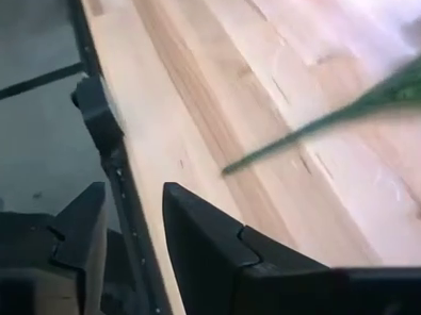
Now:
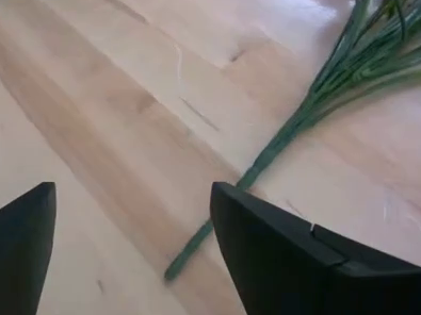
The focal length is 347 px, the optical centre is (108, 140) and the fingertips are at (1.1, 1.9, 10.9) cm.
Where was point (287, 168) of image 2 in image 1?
[325, 137]
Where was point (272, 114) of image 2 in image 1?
[330, 103]
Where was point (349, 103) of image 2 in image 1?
[388, 111]
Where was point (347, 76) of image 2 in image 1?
[394, 92]
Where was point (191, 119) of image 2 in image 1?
[273, 90]
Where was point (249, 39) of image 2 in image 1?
[338, 53]
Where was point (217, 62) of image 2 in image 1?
[307, 61]
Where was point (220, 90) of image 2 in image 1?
[300, 79]
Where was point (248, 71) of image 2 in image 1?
[327, 73]
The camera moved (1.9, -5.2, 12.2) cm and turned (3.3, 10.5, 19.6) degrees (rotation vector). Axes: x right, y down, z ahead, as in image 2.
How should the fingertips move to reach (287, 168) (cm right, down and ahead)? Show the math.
Same point in image 1: (325, 137)
Lens distortion: small
With the camera's turn undone = (325, 137) rotated by (-3.3, -10.5, -19.6) degrees = (236, 100)
Disparity in y = 100 − 168 = -68 px
Pixels from centre = 100 − 140 = -40 px
Depth = (focal length × move down − pixels from centre × move ahead) ÷ disparity = (347 × (-5.2) − (-40) × 12.2) ÷ (-68) = (-1804.4 − (-488)) ÷ (-68) = -1316.4 ÷ (-68) = 19.4 cm
Right of the camera ≈ 10.2 cm
Down from the camera ≈ 1.6 cm
From the fingertips = (right, down, depth) − fingertips = (10.2, 1.6, 19.4) − (1.1, 1.9, 10.9) = (9.1, -0.3, 8.5) cm
Between the fingers? no
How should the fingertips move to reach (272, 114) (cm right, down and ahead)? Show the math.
Same point in image 1: (330, 103)
Lens distortion: small
With the camera's turn undone = (330, 103) rotated by (-3.3, -10.5, -19.6) degrees = (230, 70)
Disparity in y = 70 − 114 = -44 px
Pixels from centre = 70 − 140 = -70 px
Depth = (focal length × move down − pixels from centre × move ahead) ÷ disparity = (347 × (-5.2) − (-70) × 12.2) ÷ (-44) = (-1804.4 − (-854)) ÷ (-44) = -950.4 ÷ (-44) = 21.6 cm
Right of the camera = (x − centre x) × depth ÷ focal length = (272 − 108) × 21.6 ÷ 347 = 10.2 cm
Down from the camera = (y − centre y) × depth ÷ focal length = (114 − 140) × 21.6 ÷ 347 = -1.6 cm
From the fingertips = (right, down, depth) − fingertips = (10.2, -1.6, 21.6) − (1.1, 1.9, 10.9) = (9.1, -3.5, 10.7) cm
Between the fingers? no
